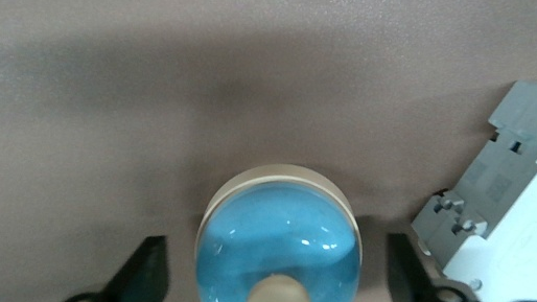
- how to center the jaws on the white circuit breaker at x=536, y=227? left or right, up or down, how much
Answer in a sentence.
- Shift 8.6cm right and 2.2cm up.
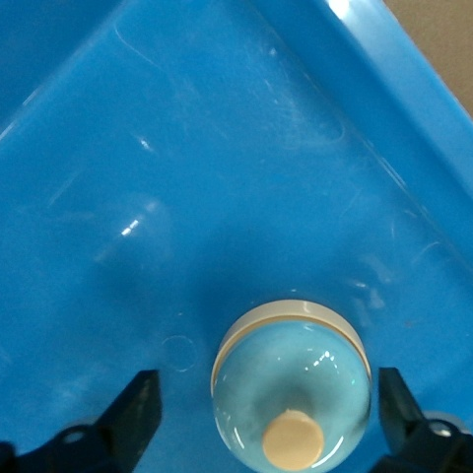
- how to center the jaws on the blue tray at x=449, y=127? left or right, up or down, how much
Answer in a sentence.
- Shift 5.8cm right and 9.8cm up.
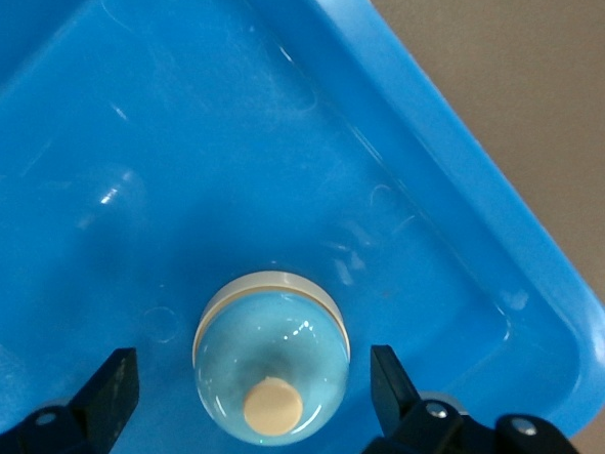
- how to center the jaws on the blue bell at x=271, y=346? left or right, up or down, how much
Answer in a sentence.
- Shift 0.8cm right and 1.5cm up.
